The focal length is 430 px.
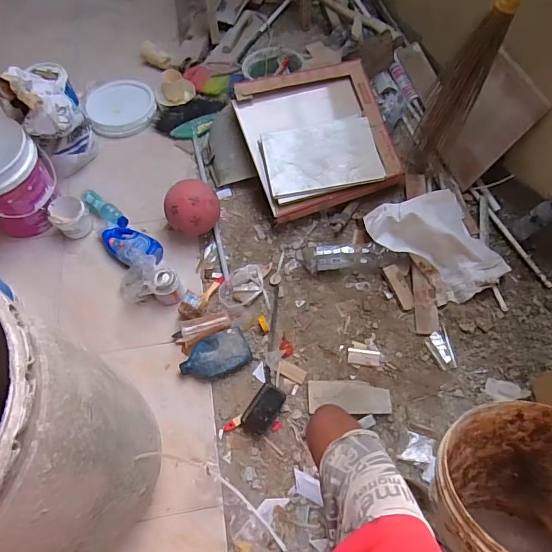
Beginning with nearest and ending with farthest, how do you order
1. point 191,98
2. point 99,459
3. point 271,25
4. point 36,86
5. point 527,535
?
point 99,459 → point 527,535 → point 36,86 → point 191,98 → point 271,25

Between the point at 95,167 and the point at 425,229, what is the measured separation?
117.6cm

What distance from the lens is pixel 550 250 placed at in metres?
1.315

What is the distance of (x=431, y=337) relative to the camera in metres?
1.286

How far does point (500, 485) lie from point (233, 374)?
28.73 inches

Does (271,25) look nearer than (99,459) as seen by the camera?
No

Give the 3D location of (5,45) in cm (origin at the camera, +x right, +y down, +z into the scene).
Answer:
(-125.0, -106.3, 197.1)

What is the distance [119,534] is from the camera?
917 mm

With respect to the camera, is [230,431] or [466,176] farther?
[466,176]

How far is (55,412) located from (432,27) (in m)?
1.780

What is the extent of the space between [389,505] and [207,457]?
75.8 cm

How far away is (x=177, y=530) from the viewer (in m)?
1.103

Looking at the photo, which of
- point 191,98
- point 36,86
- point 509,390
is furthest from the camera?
point 191,98

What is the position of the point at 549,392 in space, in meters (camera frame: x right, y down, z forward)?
(0.761, 0.324, 1.189)

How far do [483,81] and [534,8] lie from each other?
0.208m

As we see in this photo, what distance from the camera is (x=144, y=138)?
5.330 feet

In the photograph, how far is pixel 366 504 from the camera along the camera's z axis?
55.4 centimetres

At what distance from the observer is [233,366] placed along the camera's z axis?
127.4 centimetres

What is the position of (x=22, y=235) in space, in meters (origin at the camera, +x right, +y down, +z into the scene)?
(-0.859, -0.136, 1.446)

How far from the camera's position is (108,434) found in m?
0.752

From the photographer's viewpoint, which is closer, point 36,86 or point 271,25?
point 36,86

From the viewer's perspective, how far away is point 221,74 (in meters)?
1.740

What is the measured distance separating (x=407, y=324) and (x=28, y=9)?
218.0 cm
